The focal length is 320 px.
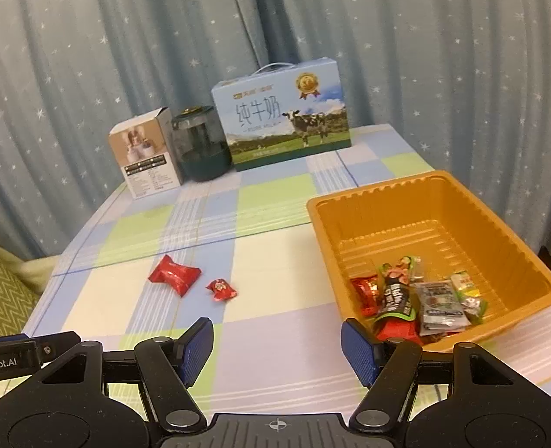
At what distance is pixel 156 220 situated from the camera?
63.9 cm

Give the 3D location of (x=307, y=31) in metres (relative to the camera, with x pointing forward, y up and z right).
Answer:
(0.731, 0.498, 0.081)

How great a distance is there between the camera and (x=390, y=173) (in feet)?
1.89

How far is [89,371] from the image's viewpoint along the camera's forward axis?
0.214 ft

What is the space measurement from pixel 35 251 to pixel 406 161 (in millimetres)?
1464

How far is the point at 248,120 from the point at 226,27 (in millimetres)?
270

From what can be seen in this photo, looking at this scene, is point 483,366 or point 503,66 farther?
point 503,66

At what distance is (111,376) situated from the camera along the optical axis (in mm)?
76

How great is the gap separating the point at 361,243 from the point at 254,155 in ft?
1.24

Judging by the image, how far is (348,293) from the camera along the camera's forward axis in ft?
0.96

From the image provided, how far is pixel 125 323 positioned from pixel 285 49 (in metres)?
0.77

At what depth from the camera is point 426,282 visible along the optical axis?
318mm

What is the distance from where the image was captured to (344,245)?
17.35 inches

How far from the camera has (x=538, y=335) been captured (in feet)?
0.79

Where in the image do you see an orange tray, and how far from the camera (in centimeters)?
(369,229), 44.4 centimeters

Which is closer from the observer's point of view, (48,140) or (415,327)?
(415,327)

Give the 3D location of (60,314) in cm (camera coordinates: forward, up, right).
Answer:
(45.7, -14.9, -37.2)

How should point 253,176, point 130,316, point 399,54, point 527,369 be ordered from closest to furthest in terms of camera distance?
point 527,369
point 130,316
point 253,176
point 399,54
